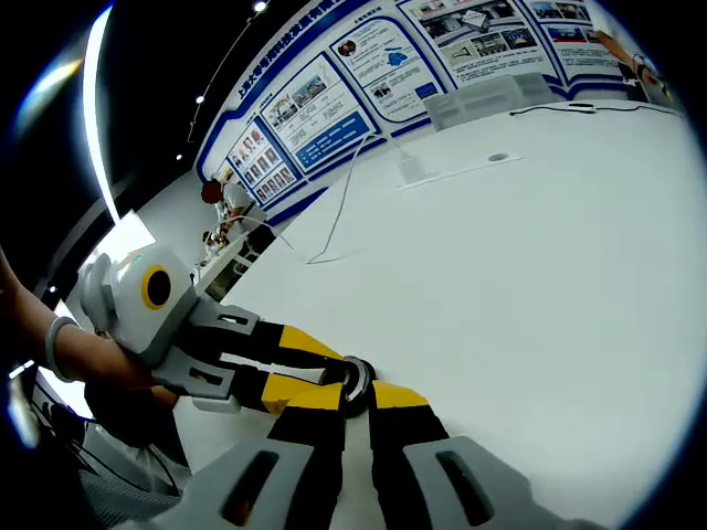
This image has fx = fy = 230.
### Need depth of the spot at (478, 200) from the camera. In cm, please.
~26.1 cm

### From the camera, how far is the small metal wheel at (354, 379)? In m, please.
~0.143 m

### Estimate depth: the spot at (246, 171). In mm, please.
~2953 mm

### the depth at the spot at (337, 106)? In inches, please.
~72.7 in

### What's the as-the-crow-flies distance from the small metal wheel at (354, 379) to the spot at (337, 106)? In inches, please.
~94.7 in

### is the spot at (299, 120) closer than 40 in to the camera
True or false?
False

